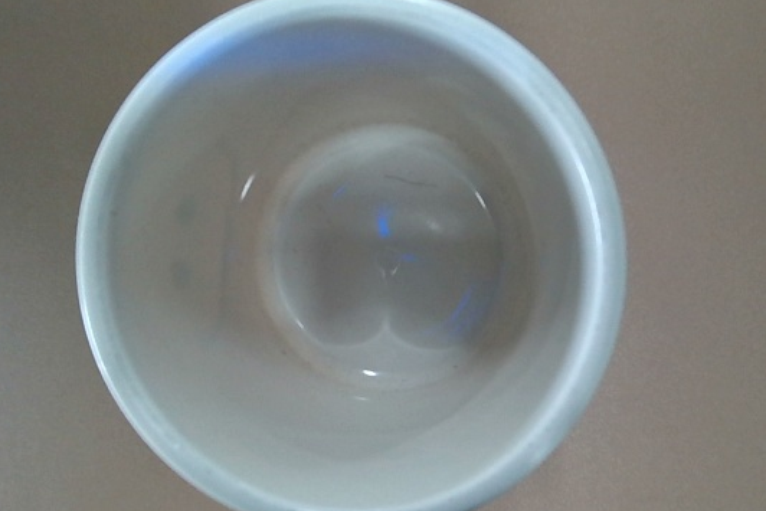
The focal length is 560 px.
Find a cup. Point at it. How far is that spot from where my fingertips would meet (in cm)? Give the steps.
Where the fingertips would meet: pixel (391, 490), depth: about 16.4 cm
Cup: pixel (353, 262), depth: about 18.0 cm
Ahead = object depth - fingertip depth = 18.0 - 16.4 = 1.6 cm
Right of the fingertips: about -1.3 cm
Down from the fingertips: about -6.8 cm
Straight-line distance = sqrt(ahead^2 + right^2 + down^2) = sqrt(1.6^2 + (-1.3)^2 + (-6.8)^2) = 7.1 cm
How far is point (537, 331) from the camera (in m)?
0.13
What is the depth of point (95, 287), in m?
0.10
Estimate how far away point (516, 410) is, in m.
0.11
